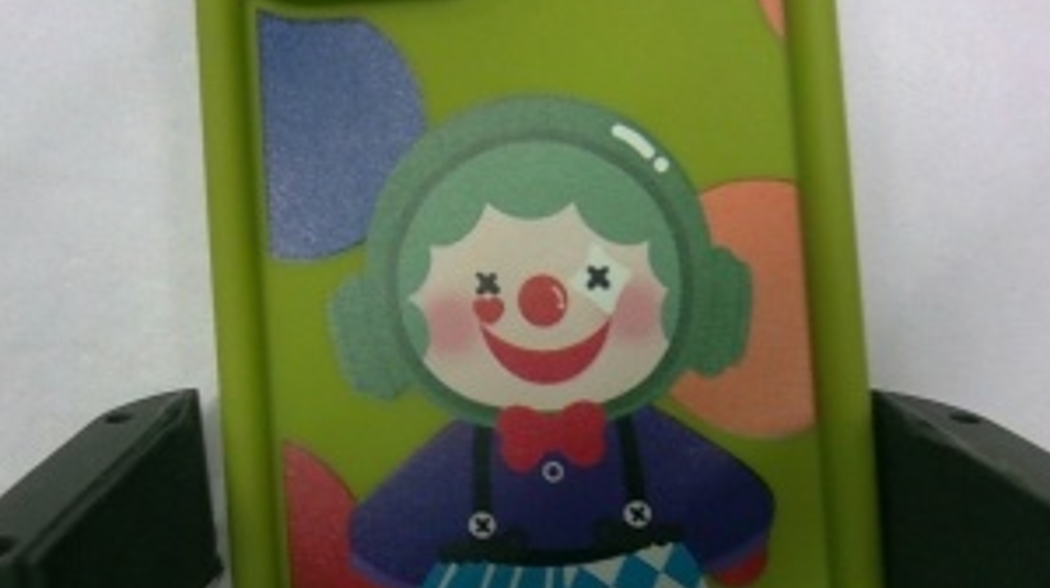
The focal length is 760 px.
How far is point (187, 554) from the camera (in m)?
0.077
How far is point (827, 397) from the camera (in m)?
0.081
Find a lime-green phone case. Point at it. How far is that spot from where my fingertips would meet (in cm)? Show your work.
Where the fingertips would meet: at (534, 414), depth ≈ 11.2 cm
Lime-green phone case: at (544, 383), depth ≈ 8.2 cm
Forward = object depth - fingertip depth = 8.2 - 11.2 = -3.0 cm
Right of the fingertips ≈ -0.2 cm
Down from the fingertips ≈ -0.5 cm
Distance = √(forward² + right² + down²) = √((-3.0)² + (-0.2)² + (-0.5)²) = 3.0 cm
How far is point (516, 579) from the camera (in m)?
0.081
